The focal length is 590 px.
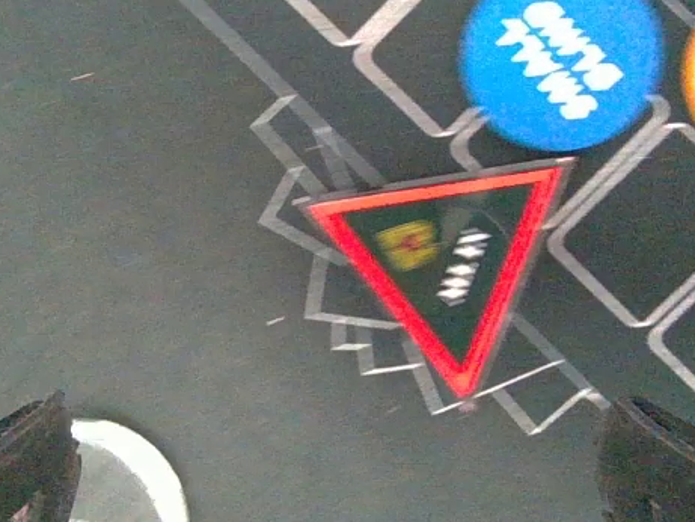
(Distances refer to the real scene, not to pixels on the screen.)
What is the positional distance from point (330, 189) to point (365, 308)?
0.110 feet

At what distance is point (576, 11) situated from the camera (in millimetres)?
149

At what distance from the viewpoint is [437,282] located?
0.490 feet

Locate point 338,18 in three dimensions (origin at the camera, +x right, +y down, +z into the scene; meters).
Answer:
(-0.002, -0.065, 0.156)

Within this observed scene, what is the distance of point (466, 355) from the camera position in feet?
0.493

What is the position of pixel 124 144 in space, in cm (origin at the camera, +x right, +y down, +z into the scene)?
(-6.3, -3.3, 16.1)

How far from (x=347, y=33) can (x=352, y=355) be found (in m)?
0.087

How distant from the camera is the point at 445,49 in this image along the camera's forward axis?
155 millimetres

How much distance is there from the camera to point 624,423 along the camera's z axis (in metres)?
0.089

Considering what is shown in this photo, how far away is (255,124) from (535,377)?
10.1 centimetres

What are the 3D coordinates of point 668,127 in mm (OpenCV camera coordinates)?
(83, -34, 153)

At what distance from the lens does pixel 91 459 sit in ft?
0.548

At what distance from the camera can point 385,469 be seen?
0.163 m

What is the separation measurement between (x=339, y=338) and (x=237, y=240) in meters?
0.039

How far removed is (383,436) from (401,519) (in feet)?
0.076

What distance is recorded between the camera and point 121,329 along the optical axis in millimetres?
165

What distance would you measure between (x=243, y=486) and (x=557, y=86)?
0.136 metres

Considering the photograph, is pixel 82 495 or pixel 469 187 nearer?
pixel 469 187

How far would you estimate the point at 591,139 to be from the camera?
0.496 feet
